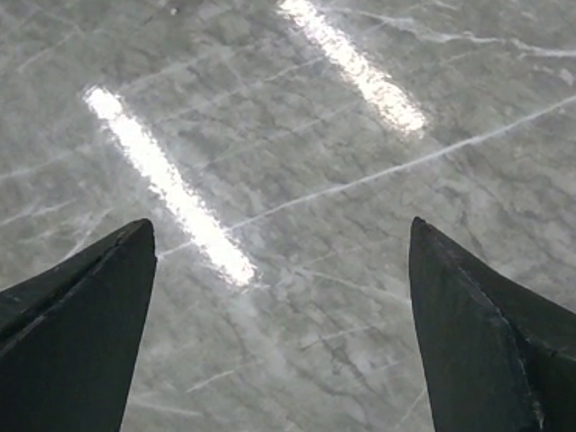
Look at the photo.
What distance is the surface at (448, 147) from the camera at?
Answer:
about 32.1 centimeters
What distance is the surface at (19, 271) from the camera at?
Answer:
about 38.7 centimeters
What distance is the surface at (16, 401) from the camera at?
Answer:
about 8.1 centimeters
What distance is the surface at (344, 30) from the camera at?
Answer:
about 33.9 centimeters
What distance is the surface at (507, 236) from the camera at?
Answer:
about 31.0 centimeters
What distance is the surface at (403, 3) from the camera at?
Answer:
about 33.1 centimeters
